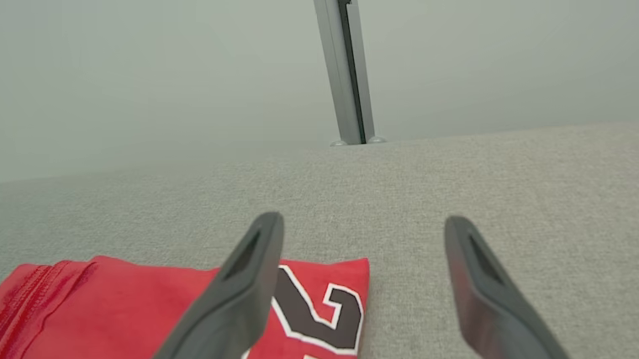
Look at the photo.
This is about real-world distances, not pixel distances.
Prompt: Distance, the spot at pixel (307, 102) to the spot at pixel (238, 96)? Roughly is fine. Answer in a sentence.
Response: Measured in 3D, the distance from the spot at pixel (307, 102) to the spot at pixel (238, 96) is 0.12 meters.

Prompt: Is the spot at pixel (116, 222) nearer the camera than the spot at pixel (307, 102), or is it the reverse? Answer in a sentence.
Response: Comparing the spot at pixel (116, 222) with the spot at pixel (307, 102), the nearer to the camera is the spot at pixel (116, 222).

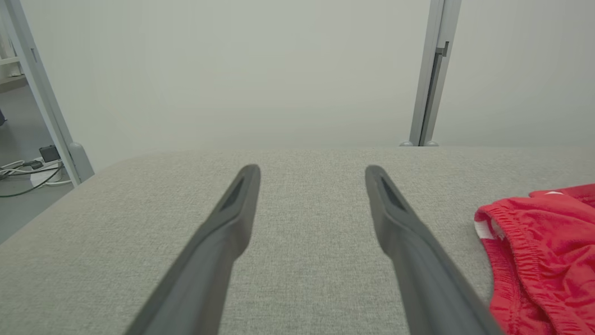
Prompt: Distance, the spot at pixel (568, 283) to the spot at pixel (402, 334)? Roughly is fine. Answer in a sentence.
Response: Measured in 3D, the distance from the spot at pixel (568, 283) to the spot at pixel (402, 334) is 0.13 meters.

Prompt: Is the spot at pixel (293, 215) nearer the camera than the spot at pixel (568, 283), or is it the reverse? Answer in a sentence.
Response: Comparing the spot at pixel (293, 215) with the spot at pixel (568, 283), the nearer to the camera is the spot at pixel (568, 283).

